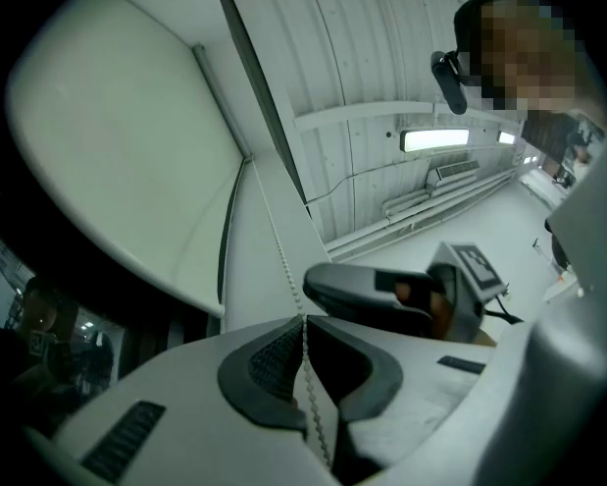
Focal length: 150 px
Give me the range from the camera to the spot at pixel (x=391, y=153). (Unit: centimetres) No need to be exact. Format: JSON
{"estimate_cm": 146}
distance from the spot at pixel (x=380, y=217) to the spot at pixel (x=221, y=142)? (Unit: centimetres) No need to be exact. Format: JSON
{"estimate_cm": 234}
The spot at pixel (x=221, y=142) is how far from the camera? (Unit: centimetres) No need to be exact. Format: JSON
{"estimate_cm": 53}
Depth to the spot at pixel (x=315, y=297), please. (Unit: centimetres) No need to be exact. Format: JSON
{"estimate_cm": 13}
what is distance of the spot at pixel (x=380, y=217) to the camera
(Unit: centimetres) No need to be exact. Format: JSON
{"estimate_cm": 223}
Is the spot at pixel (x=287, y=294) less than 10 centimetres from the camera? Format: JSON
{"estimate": false}
